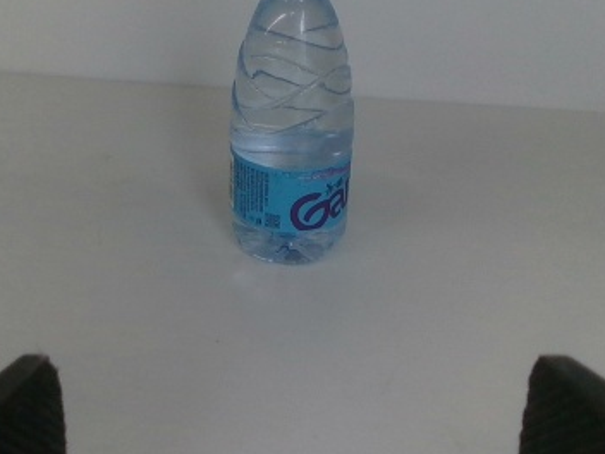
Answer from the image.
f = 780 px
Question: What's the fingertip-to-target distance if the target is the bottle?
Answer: about 27.2cm

